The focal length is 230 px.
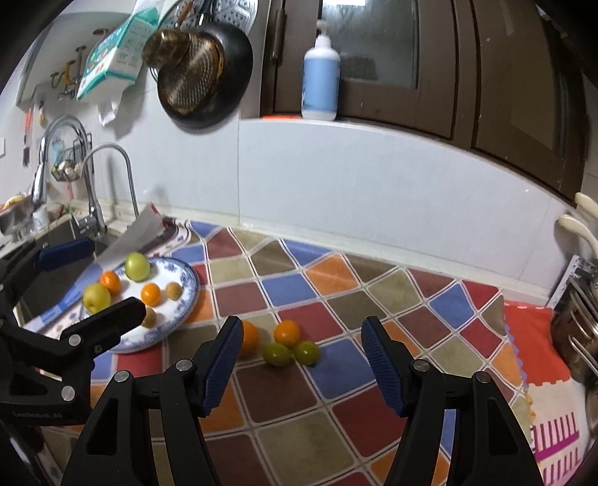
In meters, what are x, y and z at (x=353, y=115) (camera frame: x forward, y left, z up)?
(0.348, -0.091, 0.252)

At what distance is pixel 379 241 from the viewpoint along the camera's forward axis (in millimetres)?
379

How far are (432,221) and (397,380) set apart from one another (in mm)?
335

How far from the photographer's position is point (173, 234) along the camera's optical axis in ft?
1.55

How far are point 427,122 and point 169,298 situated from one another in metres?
0.51

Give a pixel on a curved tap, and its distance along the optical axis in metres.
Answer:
(129,173), 0.355 metres

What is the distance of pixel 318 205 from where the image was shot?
1.251ft

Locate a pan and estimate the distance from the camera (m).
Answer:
(201, 71), 0.265 m

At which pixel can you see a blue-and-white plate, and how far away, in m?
(187,276), 0.343 m

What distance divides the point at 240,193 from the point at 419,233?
0.33 metres

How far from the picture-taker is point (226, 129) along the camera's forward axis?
35.7 cm

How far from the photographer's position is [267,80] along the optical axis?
13.70 inches

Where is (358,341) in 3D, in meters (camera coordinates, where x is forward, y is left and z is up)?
(0.276, -0.072, -0.107)

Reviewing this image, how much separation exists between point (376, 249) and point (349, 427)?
0.930ft

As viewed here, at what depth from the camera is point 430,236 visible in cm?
34.5

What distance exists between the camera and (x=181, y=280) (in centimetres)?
33.6

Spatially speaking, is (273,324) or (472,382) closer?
(472,382)

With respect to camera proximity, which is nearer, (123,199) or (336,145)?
(336,145)

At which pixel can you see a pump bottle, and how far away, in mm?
(320, 75), 275 mm

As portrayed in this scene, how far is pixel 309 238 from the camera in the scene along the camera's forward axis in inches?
16.08

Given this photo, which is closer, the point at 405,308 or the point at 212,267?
the point at 405,308
